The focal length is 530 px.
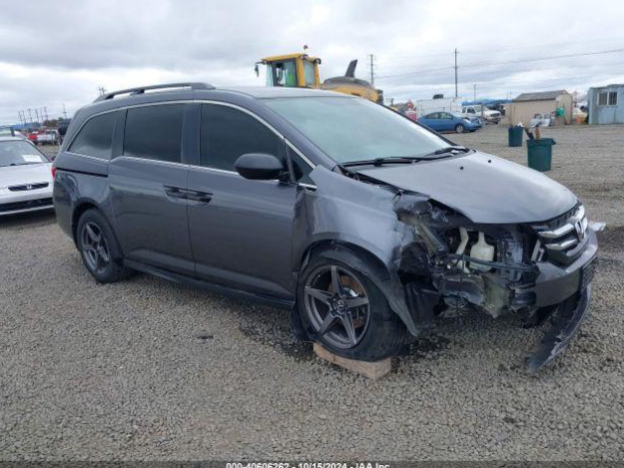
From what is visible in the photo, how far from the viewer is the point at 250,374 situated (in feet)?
11.3

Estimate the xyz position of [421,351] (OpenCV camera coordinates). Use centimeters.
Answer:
(75, 80, 359)

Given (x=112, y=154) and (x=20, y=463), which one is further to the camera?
(x=112, y=154)

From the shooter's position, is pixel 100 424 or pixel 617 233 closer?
pixel 100 424

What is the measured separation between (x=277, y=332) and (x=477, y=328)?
4.91 ft

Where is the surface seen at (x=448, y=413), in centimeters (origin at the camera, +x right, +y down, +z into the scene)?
(76, 100, 292)

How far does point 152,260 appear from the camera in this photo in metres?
4.61

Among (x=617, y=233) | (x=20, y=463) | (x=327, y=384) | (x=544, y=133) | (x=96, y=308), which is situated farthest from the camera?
(x=544, y=133)

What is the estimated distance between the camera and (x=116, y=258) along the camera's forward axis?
5044 millimetres

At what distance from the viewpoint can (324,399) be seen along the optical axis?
3116mm

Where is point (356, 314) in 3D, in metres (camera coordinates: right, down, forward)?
(0.29, 0.52, 3.36)

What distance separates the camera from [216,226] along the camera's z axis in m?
3.92

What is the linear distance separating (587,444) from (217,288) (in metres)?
2.68

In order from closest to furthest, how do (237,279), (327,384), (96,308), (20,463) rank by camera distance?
(20,463), (327,384), (237,279), (96,308)

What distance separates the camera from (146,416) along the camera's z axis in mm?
3041

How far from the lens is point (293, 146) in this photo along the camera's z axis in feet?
11.7

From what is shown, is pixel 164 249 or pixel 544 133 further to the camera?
pixel 544 133

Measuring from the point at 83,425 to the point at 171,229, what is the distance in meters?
1.73

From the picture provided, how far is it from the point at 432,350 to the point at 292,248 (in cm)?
119

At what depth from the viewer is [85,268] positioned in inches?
237

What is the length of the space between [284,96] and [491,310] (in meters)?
2.27

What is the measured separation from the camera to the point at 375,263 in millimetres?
3144

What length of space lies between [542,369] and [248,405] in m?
1.83
